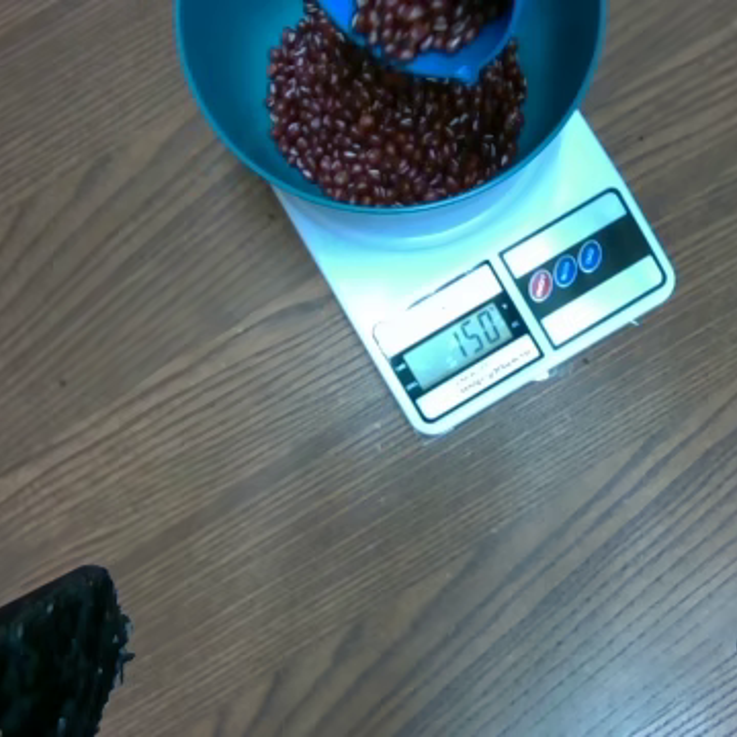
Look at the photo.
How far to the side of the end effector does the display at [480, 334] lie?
It's 1.6 centimeters to the right.
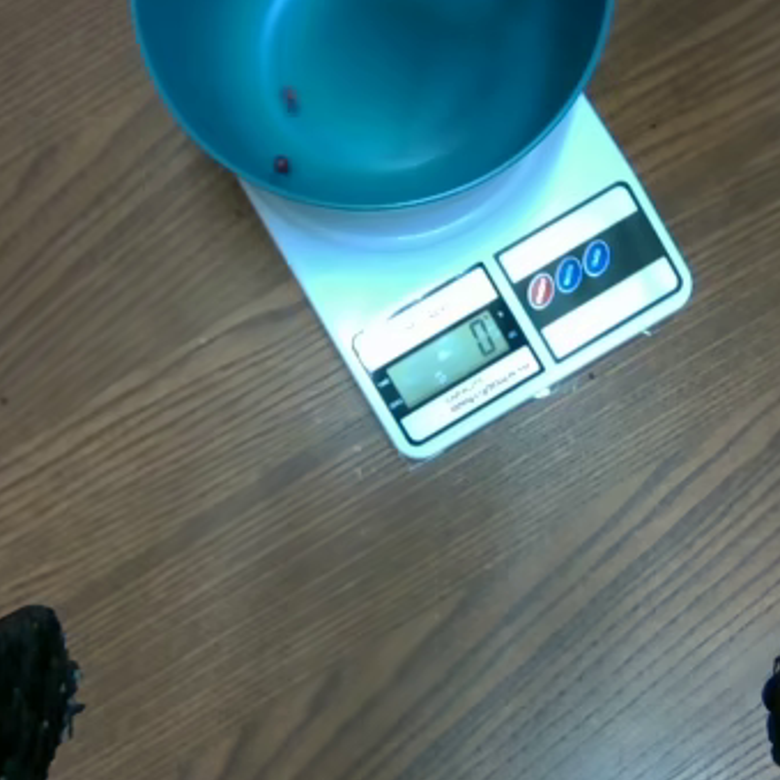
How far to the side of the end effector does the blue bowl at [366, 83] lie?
It's 3.1 centimeters to the left.
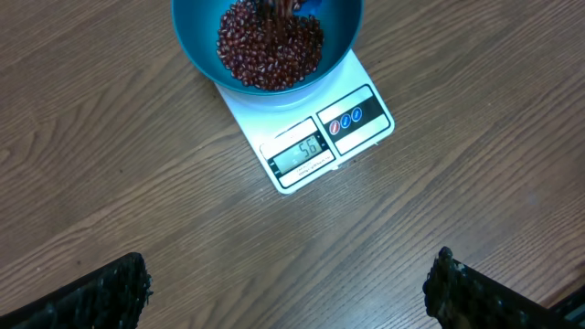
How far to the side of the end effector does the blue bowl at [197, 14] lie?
It's 9.4 centimeters to the left.
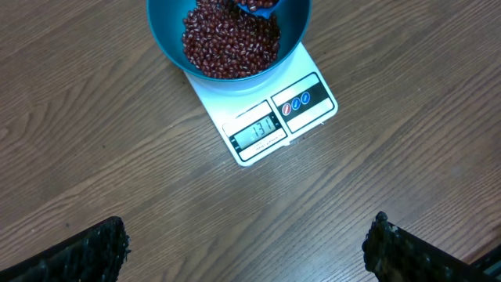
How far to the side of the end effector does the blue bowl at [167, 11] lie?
It's 9.5 centimeters to the left.
